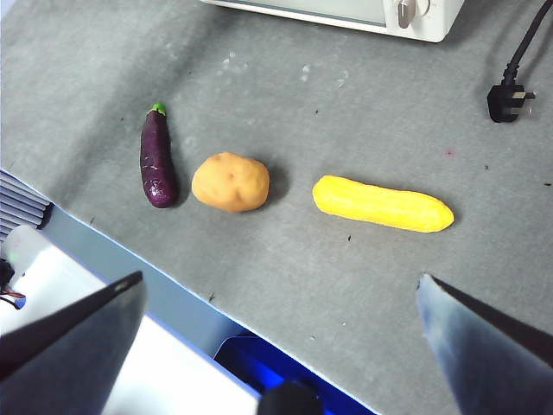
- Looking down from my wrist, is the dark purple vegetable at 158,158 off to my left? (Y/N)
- Y
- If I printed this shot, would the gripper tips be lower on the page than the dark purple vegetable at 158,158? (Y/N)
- Y
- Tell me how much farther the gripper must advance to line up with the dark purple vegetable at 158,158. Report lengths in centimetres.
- 35.3 centimetres
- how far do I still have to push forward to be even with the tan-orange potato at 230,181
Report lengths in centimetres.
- 27.2 centimetres
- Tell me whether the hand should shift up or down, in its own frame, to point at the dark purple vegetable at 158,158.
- down
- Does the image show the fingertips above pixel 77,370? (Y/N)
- Y
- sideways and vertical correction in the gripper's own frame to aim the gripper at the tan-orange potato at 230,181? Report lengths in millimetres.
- left: 55 millimetres, down: 50 millimetres
